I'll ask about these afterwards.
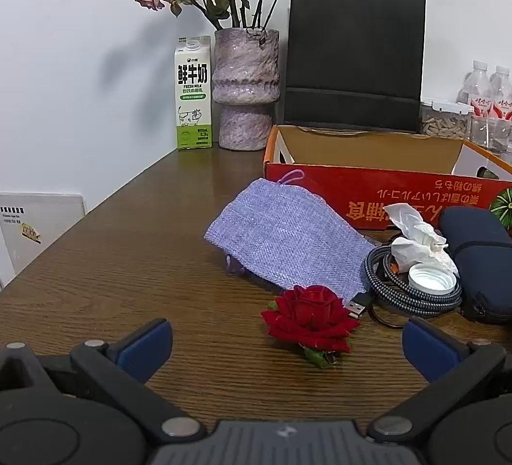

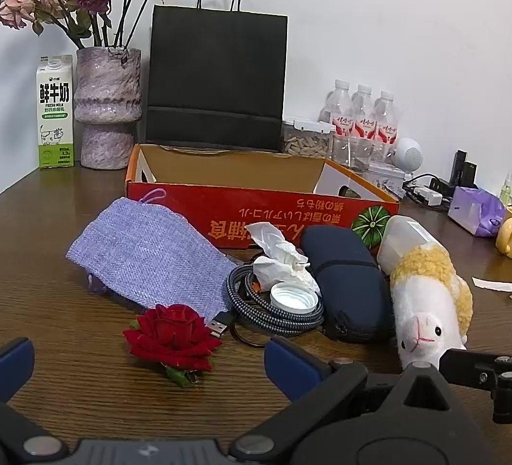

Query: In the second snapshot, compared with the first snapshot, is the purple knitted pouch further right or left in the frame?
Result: left
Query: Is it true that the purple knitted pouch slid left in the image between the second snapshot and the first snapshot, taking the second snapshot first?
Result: no
